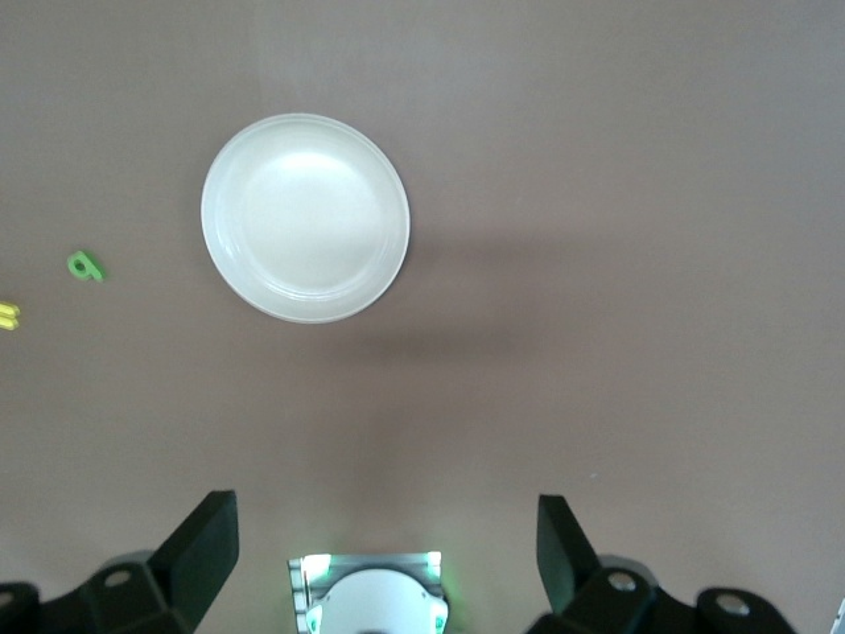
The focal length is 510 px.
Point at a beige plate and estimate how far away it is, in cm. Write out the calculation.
Position in the image: (305, 218)
Edges: (201, 218), (409, 218)
Apparent size = 409 - 201 = 208 px
True size ~ 19.8 cm
Distance = focal length * true size / apparent size = 510 * 19.8 / 208 = 48.5 cm
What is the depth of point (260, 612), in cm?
67.8
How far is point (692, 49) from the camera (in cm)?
46.7
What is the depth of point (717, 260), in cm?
53.5
